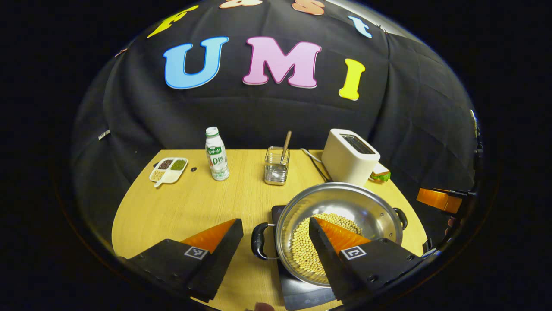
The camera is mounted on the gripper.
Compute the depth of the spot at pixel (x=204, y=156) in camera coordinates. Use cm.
58.0 cm

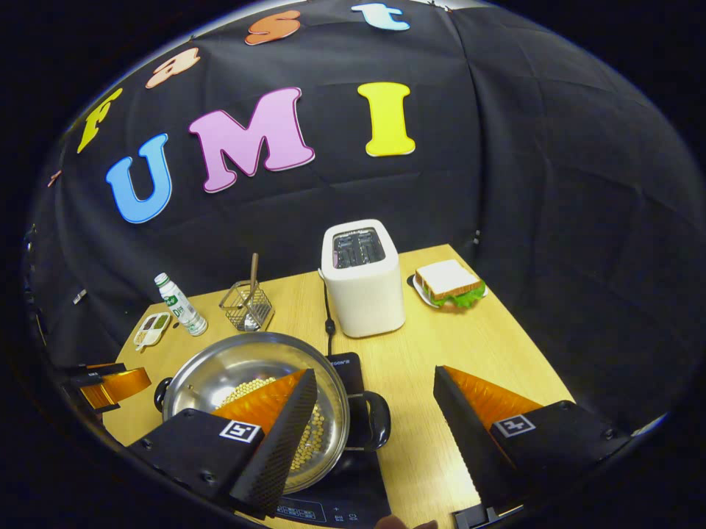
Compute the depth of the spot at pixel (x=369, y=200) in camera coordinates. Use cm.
77.7 cm

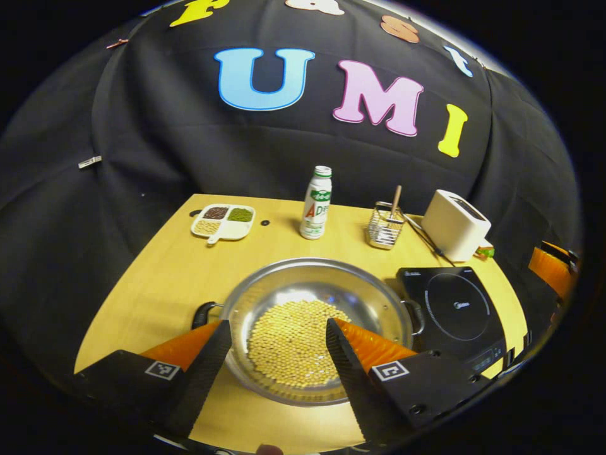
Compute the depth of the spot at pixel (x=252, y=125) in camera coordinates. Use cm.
58.2 cm

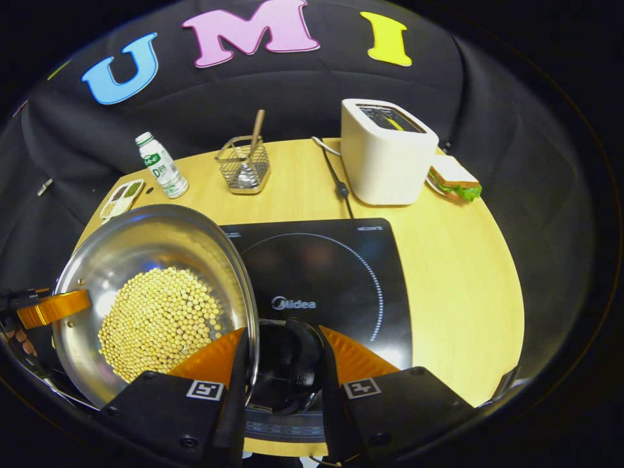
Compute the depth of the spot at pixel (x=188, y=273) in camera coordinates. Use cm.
19.3 cm

